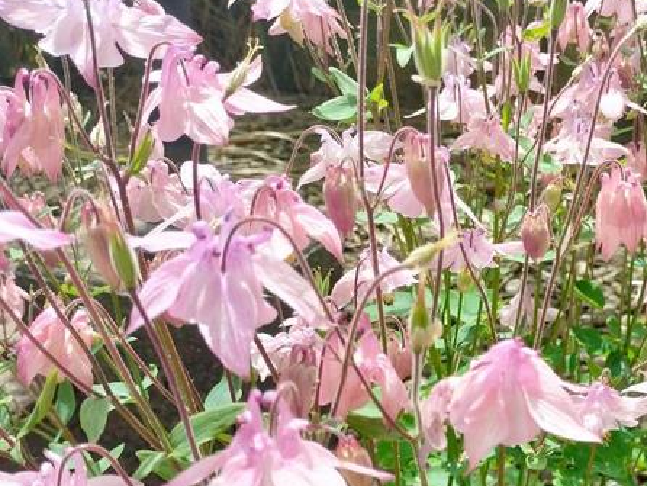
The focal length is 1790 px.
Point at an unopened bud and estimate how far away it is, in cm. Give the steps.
Position in the image: (109, 248)
Edge pixels: (87, 203), (128, 289)
Apparent size = sqrt((128 - 87)^2 + (289 - 203)^2) = 95 px
Physical size: about 3.0 cm
Depth = focal length * physical size / apparent size = 1790 * 3.0 / 95 = 56.5 cm
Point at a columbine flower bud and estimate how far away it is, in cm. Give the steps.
Position in the image: (623, 213)
Edge pixels: (617, 166), (628, 251)
Apparent size = sqrt((628 - 617)^2 + (251 - 166)^2) = 86 px
Physical size: about 3.7 cm
Depth = focal length * physical size / apparent size = 1790 * 3.7 / 86 = 77.0 cm
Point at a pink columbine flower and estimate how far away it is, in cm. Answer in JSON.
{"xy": [264, 472], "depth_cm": 52.0}
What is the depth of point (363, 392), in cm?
64.0
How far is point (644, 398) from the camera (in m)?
0.751
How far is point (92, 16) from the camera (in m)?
0.624
